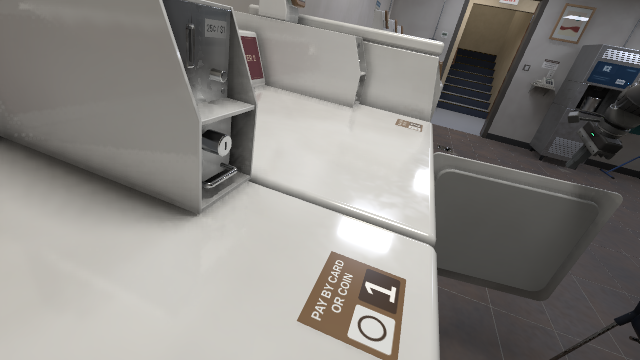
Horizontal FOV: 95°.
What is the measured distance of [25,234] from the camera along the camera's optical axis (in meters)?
0.239

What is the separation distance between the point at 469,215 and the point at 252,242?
2.875 feet

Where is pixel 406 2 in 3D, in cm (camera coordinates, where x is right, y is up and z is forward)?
(139.6, 286.5, 471.3)

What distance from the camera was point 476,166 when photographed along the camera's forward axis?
2.960 ft

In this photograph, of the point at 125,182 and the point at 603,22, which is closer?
the point at 125,182

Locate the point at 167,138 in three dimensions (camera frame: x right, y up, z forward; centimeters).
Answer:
(-14.5, 3.9, 27.7)

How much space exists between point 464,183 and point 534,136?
495.7cm

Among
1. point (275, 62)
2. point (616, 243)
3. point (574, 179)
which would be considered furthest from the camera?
point (574, 179)

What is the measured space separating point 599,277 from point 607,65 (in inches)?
129.70

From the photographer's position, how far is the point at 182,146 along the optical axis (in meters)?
0.275

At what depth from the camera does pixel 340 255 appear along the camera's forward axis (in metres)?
0.287

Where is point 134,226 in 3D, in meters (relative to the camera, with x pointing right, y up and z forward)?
(-0.172, -0.043, 0.271)

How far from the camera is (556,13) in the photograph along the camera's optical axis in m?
4.173

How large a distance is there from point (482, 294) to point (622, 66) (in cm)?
414.5

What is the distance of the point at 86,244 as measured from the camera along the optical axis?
242 mm

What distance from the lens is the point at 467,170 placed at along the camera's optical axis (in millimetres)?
912

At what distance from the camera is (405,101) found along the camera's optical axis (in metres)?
0.942

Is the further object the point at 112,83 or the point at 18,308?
the point at 112,83

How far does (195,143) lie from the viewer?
268mm

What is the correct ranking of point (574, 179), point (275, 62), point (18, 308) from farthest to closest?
point (574, 179) → point (275, 62) → point (18, 308)

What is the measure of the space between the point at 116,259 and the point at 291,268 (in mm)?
141

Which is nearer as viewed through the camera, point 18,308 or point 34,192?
point 18,308

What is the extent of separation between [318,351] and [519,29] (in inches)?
334.90
